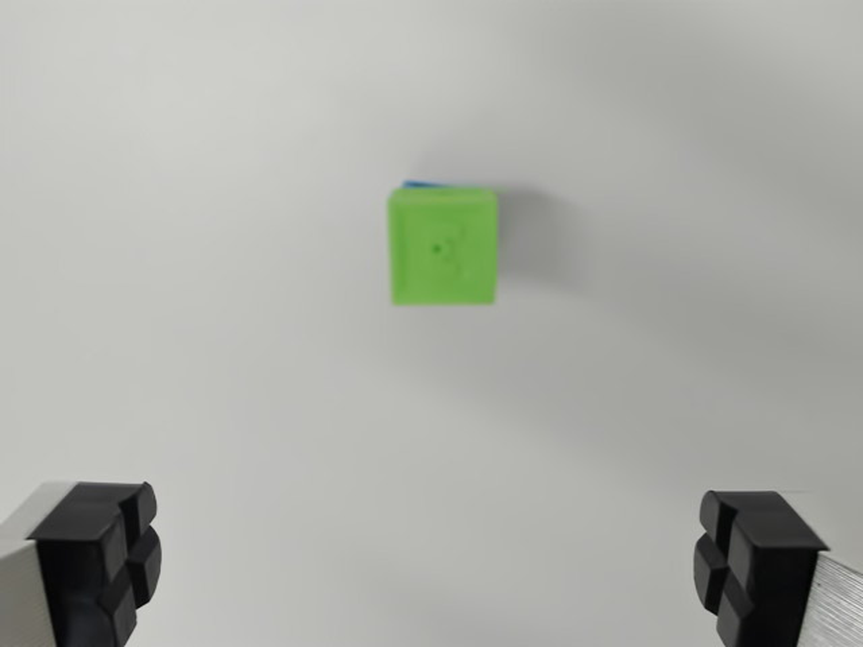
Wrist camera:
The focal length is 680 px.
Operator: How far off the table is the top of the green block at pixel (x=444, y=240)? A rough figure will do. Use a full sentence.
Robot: Measured up from the table, the highest point of the green block at pixel (x=444, y=240) is at 4 in.
